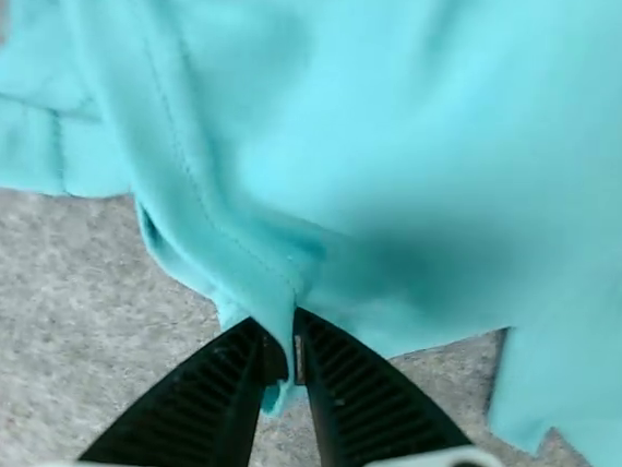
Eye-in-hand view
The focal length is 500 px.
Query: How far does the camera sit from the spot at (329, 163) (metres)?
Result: The camera is 0.131 metres from the spot at (329, 163).
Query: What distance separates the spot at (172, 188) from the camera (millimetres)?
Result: 133 millimetres.
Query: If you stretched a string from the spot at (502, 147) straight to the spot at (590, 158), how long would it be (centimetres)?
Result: Roughly 2.3 centimetres.
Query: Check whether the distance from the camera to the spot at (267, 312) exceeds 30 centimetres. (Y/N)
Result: N
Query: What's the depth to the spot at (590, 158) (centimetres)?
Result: Maybe 12.8 centimetres.
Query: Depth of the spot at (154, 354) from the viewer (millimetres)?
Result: Close to 177 millimetres.
